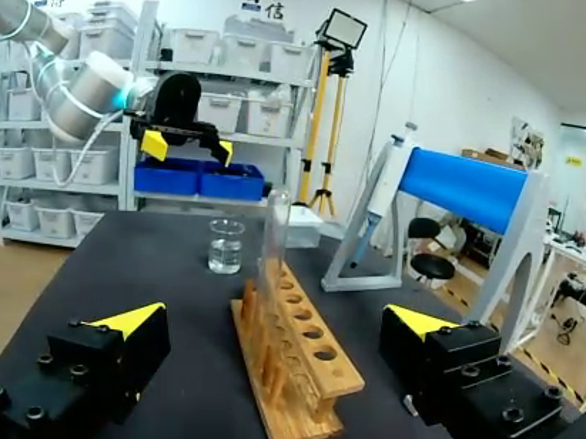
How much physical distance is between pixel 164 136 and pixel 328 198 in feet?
6.237

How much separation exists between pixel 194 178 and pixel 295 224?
4.239 feet

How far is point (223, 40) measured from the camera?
1689 millimetres

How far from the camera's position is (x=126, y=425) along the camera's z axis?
7.74 inches

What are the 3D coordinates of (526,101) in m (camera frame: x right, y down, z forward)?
(3.574, -1.692, 3.257)

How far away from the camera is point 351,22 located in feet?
5.096

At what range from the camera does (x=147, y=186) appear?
1731 mm

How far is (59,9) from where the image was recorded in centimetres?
149.5

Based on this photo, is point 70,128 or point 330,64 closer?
point 70,128

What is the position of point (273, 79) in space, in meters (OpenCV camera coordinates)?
(-0.121, -0.898, 1.779)

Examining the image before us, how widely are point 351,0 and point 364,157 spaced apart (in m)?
1.528

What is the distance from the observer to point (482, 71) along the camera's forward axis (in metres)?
2.867

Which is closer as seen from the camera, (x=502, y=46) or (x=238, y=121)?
(x=238, y=121)

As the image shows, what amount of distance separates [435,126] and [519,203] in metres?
3.117

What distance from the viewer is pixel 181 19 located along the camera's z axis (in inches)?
75.12

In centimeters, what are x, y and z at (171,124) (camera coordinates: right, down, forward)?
(-17.7, -13.8, 40.1)

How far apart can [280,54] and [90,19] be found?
1343 mm

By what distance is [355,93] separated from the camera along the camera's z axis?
8.235ft

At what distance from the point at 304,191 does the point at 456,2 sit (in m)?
2.459

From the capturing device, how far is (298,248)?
69.5cm

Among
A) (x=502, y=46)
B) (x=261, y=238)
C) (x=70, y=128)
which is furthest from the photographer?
(x=502, y=46)

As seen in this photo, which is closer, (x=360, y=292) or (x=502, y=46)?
(x=360, y=292)

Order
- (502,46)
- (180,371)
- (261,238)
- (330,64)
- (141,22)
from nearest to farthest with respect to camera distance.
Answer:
(180,371)
(261,238)
(141,22)
(330,64)
(502,46)
